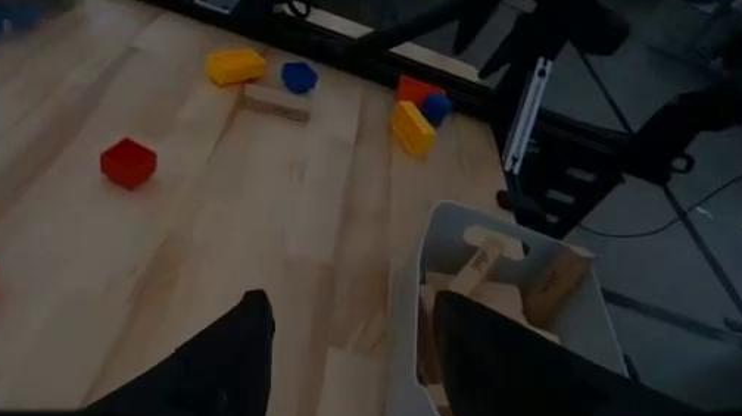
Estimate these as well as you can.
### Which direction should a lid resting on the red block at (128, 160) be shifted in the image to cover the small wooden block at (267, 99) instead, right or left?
right

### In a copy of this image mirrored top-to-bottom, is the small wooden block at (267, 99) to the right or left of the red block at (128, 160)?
right

